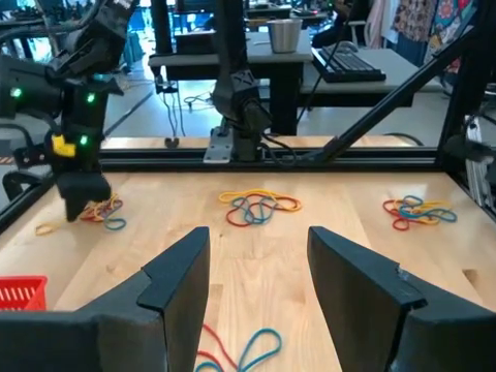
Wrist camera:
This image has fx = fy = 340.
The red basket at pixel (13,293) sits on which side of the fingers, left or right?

Left

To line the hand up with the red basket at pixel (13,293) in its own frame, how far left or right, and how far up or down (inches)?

Left by 9.1 inches, down by 6.4 inches

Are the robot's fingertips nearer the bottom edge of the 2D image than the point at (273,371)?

No

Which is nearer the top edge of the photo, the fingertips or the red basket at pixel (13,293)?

The fingertips

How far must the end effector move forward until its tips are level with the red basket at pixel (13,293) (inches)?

7.4 inches

